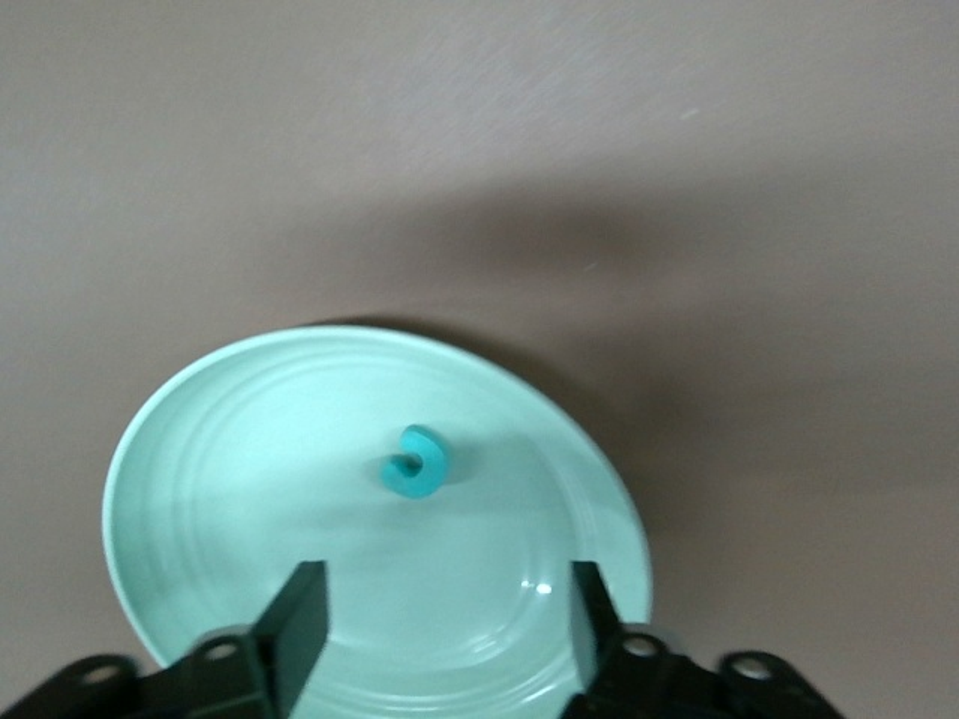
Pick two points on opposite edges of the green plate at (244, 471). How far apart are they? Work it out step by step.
Actual size: about 18.6 cm
Opposite edges: (104, 522), (639, 522)
Size in pixels = 639 - 104 = 535 px
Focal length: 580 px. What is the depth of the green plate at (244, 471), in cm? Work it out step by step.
Depth = focal length * actual size / size in pixels = 580 * 18.6 / 535 = 20.2 cm
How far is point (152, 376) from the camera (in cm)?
21.6
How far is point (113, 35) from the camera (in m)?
0.176
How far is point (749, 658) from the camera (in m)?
0.104
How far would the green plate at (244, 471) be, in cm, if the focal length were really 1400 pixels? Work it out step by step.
Depth = focal length * actual size / size in pixels = 1400 * 18.6 / 535 = 48.7 cm
